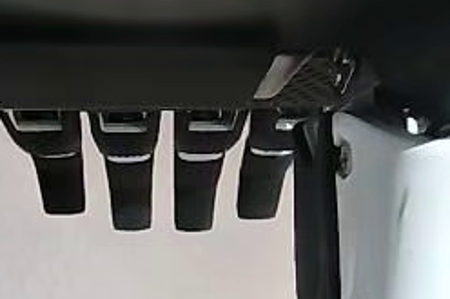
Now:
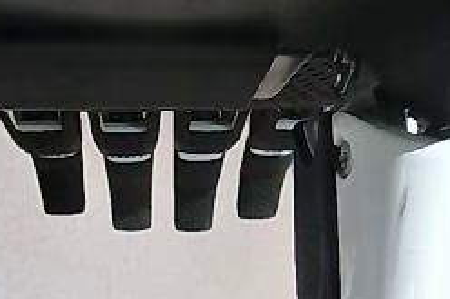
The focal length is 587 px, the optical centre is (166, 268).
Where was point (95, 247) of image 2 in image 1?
out of view
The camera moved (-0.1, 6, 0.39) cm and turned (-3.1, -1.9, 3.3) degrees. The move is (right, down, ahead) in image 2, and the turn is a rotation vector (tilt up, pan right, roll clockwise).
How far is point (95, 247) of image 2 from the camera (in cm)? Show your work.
In image 1: out of view, so can't triangulate
Depth ≈ 81.9 cm
